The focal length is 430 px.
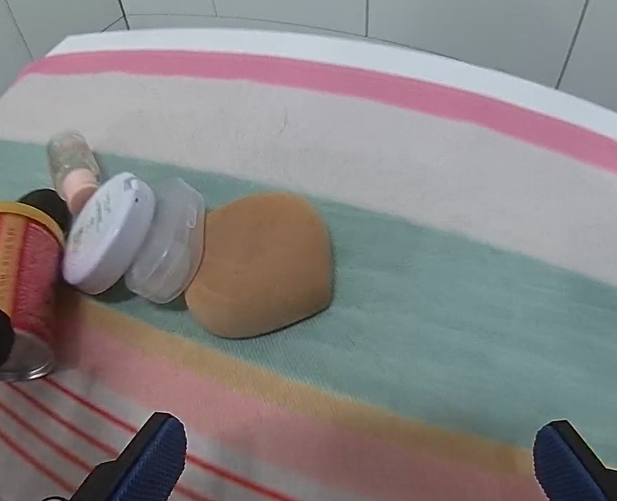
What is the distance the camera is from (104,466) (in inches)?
3.19

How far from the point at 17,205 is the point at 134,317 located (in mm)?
76

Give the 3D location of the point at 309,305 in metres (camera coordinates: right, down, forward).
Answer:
(0.000, 0.021, 0.166)

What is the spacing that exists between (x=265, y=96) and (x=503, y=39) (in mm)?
801

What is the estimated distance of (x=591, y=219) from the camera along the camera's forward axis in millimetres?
188

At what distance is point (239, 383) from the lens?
0.524ft

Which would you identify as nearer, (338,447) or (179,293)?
(338,447)

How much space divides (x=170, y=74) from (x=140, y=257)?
6.95 inches

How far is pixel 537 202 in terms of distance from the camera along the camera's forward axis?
19.6cm

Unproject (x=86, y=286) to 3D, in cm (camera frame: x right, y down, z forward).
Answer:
(-9.7, 1.3, 17.1)

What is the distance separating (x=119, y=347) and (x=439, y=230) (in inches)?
5.95

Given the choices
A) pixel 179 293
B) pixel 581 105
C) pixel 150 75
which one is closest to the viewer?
pixel 179 293

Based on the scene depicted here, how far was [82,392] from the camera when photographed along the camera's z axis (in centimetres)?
16.2

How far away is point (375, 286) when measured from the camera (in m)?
0.178

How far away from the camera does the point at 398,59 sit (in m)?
0.271

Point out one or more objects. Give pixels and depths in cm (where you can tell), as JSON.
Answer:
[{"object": "striped cloth", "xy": [495, 305], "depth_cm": 16.7}, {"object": "pink cap", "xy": [73, 167], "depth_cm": 20.9}, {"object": "clear plastic jar", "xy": [168, 252]}, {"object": "white round compact", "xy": [108, 234], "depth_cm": 16.5}]

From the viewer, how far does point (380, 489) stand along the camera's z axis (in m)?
0.133

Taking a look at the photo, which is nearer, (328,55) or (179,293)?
(179,293)
